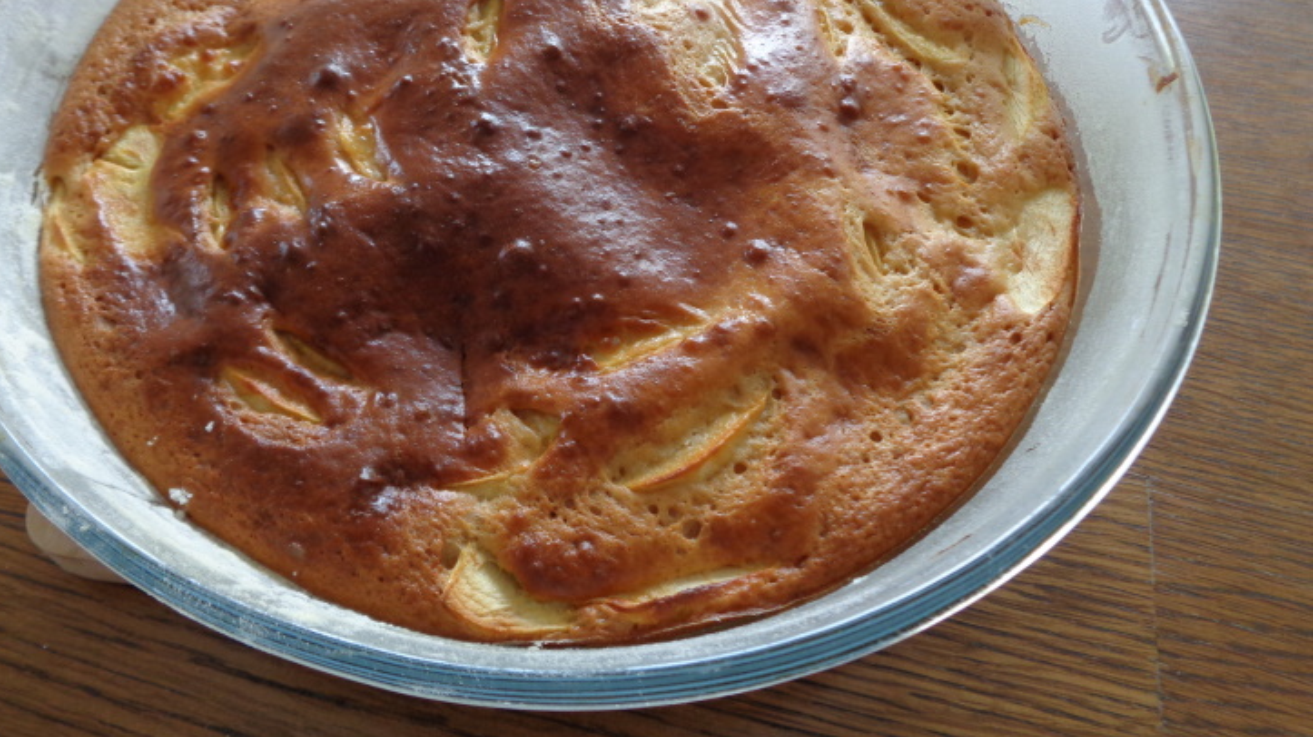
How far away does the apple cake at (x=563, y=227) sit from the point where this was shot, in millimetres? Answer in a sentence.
The distance between the lens and the apple cake at (x=563, y=227) is 333 millimetres.
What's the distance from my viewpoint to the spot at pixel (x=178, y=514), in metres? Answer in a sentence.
Looking through the camera, the spot at pixel (x=178, y=514) is about 0.323 metres away.
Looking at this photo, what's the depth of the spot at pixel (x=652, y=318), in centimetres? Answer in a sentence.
In camera coordinates, the spot at pixel (x=652, y=318) has a depth of 32.5 centimetres.
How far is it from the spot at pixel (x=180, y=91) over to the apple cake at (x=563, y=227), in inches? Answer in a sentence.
In the real scene, the spot at pixel (x=180, y=91) and the apple cake at (x=563, y=227) are separated by 3.9 inches, point to point.
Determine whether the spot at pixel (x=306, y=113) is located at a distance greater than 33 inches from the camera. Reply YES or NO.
NO
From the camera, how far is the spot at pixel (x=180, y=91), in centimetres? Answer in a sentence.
From where the picture was taken, the spot at pixel (x=180, y=91) is about 37.3 centimetres away.
